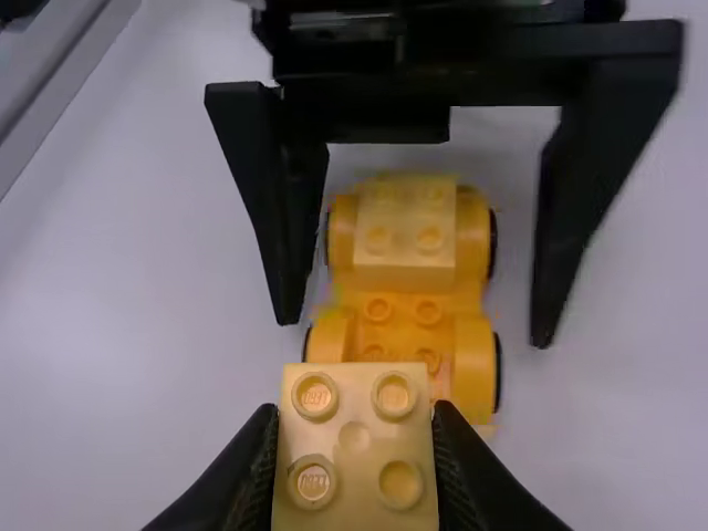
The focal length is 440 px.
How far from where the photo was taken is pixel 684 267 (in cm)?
15.9

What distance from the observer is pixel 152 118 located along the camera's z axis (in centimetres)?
24.4

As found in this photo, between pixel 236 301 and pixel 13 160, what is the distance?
171 mm

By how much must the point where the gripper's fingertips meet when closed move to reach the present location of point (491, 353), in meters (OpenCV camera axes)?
(0.038, -0.011, 0.028)

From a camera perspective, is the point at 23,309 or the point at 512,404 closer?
the point at 512,404

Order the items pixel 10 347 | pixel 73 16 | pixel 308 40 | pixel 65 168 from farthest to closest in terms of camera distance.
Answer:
pixel 73 16, pixel 65 168, pixel 10 347, pixel 308 40

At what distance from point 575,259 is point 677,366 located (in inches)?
2.40

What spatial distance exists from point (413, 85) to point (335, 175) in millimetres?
78

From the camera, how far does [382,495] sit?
82 millimetres

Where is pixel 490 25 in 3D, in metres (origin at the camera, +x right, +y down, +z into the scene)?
(0.034, -0.062, 0.108)

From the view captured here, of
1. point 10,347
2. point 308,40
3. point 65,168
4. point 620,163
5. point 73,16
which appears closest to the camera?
point 620,163

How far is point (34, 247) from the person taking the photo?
8.28 inches

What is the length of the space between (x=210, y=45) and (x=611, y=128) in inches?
9.75

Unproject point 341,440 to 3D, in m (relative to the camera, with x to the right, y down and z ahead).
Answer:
(-0.003, 0.034, 0.087)

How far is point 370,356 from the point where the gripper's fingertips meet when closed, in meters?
0.044

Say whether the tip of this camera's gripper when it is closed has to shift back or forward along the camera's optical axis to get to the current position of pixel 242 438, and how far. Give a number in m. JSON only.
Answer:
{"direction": "back", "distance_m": 0.019}

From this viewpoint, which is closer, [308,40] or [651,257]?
[308,40]

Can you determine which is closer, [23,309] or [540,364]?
[540,364]

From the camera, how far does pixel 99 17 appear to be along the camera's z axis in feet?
0.933

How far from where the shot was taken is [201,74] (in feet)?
0.845

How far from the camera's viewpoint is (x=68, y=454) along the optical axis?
158 mm

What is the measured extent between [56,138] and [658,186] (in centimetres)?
30.9

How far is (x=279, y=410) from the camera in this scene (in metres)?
0.091

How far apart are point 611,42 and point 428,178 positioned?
0.062 m

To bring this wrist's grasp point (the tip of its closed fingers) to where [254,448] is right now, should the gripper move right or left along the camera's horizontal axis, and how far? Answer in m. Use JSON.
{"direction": "left", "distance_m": 0.018}

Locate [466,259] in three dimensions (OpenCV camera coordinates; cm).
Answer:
(3.6, -0.4, 14.3)

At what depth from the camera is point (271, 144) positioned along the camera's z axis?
0.130 m
